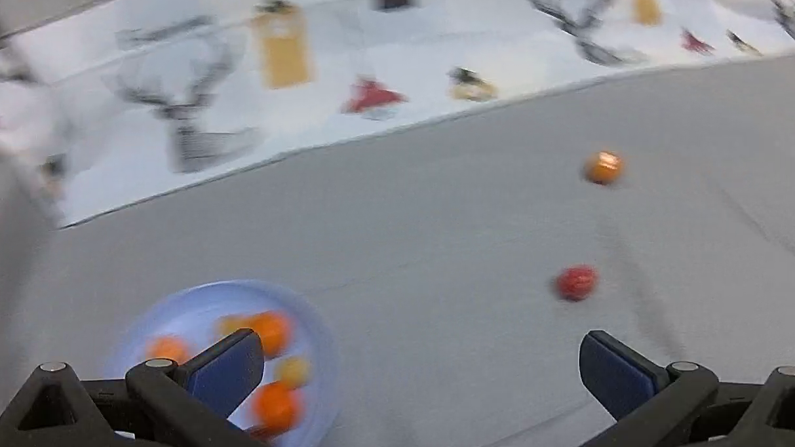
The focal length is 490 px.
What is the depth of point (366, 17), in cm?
64.9
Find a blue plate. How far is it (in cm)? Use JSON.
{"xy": [189, 316], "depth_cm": 39.4}
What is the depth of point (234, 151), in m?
0.589
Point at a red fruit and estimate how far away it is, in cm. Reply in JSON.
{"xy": [579, 280], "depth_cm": 40.5}
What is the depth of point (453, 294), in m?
0.424
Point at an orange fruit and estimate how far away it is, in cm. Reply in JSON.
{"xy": [276, 404], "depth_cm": 32.1}
